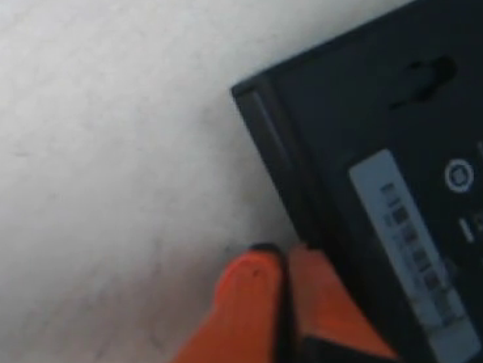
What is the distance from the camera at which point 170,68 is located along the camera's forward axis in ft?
0.394

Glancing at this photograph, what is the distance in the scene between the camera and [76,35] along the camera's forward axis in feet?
0.380

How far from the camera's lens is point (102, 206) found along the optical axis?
0.118 meters

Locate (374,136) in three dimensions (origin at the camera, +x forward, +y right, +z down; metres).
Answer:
(0.106, 0.022, -0.007)

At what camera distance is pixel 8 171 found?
0.113 meters

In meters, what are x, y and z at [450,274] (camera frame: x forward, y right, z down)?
(0.110, 0.036, 0.016)

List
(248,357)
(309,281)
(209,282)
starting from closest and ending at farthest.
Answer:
(248,357)
(309,281)
(209,282)

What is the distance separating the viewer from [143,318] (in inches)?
4.72

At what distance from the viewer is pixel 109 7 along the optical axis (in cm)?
11.7

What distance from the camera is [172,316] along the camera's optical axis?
0.398 feet

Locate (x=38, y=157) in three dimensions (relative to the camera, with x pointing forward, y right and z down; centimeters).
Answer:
(11.5, -3.5, -0.4)

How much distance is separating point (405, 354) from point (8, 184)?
73 millimetres

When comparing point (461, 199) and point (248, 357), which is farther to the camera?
point (461, 199)

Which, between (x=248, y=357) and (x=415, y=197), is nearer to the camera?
(x=248, y=357)

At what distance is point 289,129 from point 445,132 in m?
0.029

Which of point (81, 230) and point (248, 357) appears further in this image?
point (81, 230)

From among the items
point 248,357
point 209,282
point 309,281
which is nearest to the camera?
point 248,357

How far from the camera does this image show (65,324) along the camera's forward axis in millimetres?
117

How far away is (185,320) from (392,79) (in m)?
0.058

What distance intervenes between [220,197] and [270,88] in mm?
29

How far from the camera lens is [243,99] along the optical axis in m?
0.110

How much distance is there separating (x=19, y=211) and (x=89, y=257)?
0.56 inches

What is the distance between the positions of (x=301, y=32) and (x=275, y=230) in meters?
0.040
